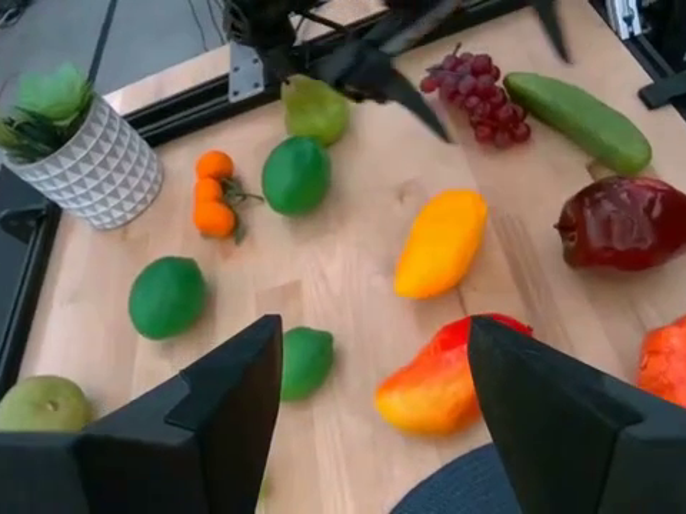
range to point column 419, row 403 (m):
0.313
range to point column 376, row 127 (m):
0.526
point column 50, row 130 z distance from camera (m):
0.481
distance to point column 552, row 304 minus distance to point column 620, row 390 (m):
0.295
